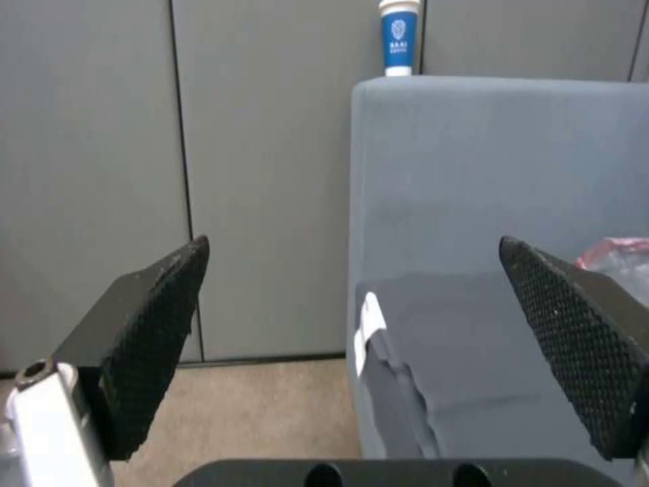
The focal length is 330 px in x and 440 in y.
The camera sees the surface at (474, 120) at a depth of 0.660 metres.
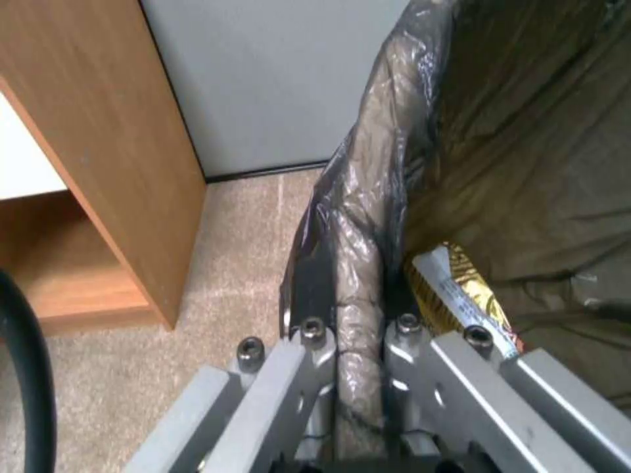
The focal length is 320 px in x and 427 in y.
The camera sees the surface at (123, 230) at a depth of 0.498 metres.
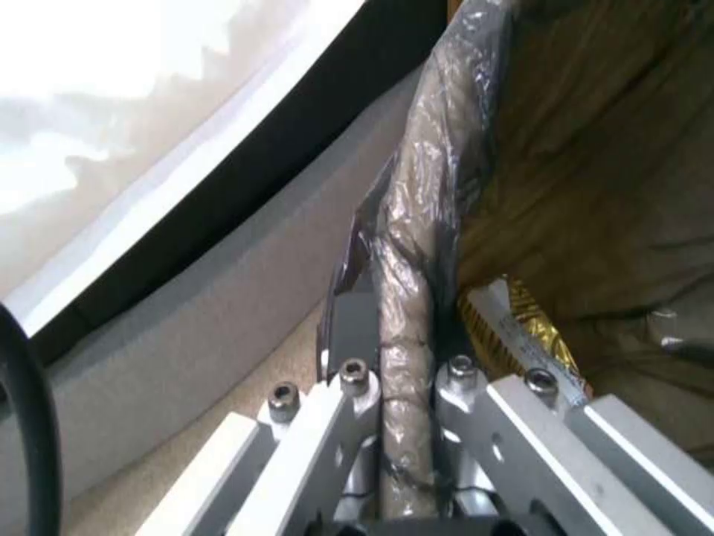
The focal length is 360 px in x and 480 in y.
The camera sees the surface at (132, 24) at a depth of 0.277 metres.
